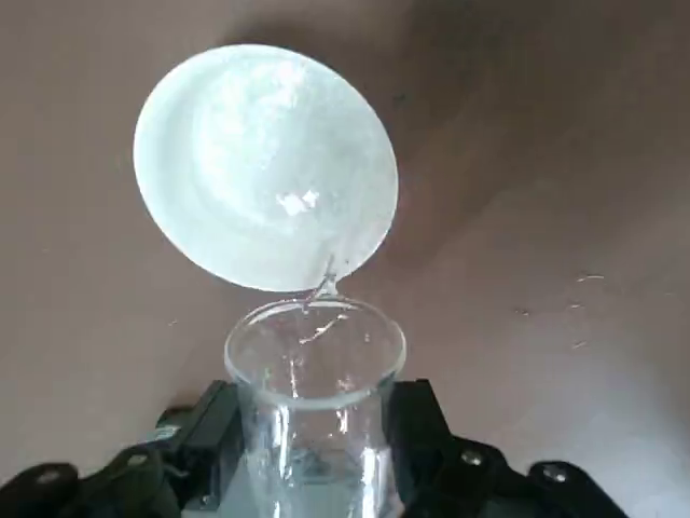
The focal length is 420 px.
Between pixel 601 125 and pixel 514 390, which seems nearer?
pixel 601 125

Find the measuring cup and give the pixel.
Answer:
(315, 378)

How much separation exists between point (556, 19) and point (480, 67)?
0.117 feet

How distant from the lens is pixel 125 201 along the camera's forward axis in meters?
0.247

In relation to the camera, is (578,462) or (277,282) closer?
(277,282)

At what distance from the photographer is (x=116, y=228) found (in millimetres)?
258

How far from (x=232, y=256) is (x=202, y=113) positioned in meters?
0.071

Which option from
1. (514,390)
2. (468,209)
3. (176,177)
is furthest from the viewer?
(514,390)

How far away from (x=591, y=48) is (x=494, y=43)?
0.044 m

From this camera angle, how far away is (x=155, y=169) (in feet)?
0.628

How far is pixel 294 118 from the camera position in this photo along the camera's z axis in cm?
19.7

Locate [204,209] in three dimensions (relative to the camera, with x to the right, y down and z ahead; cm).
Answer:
(-7.5, -2.8, 21.6)

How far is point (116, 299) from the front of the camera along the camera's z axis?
0.293 metres

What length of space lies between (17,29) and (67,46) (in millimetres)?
22

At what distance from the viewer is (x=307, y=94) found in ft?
0.614

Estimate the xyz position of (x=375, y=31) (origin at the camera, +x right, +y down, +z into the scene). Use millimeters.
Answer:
(12, -105, 188)

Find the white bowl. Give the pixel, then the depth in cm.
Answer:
(264,166), 21.4 cm

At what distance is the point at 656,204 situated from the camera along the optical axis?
230 mm

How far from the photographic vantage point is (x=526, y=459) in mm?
386
